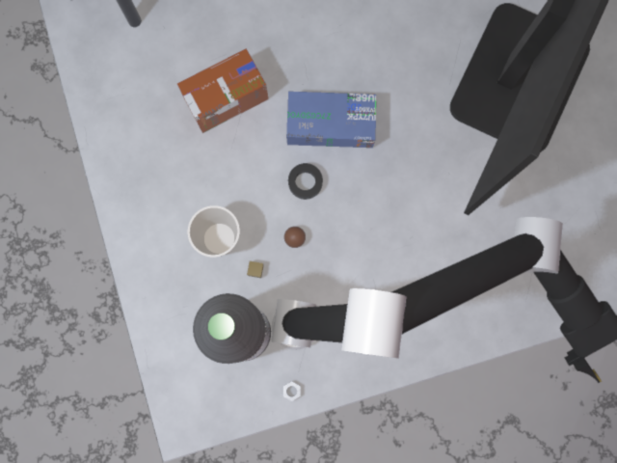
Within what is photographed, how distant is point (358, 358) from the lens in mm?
1200

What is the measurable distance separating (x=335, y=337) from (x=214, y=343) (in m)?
0.184

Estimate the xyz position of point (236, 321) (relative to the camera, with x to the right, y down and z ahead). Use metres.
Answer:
(-0.086, 0.107, 0.926)

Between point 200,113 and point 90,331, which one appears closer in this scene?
point 200,113

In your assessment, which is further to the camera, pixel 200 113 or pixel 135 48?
pixel 135 48

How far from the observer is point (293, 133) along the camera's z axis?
3.945ft

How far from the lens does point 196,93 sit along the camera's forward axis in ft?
3.898

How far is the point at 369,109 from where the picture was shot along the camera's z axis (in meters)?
1.209

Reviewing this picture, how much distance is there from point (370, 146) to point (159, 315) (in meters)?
0.426

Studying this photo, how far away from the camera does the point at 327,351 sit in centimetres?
120.1

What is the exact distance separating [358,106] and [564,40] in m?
0.364

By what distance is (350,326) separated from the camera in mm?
728

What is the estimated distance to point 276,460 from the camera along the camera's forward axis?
1.945m

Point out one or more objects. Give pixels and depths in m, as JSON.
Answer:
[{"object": "cube", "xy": [254, 269], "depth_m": 1.198}, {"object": "box", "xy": [331, 120], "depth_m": 1.206}]

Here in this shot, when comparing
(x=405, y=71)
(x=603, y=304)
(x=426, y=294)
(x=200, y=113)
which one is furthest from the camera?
(x=405, y=71)

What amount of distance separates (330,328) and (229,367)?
41.9cm

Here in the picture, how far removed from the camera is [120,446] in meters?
1.950

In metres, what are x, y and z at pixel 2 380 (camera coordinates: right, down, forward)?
(-0.777, 0.378, 1.973)
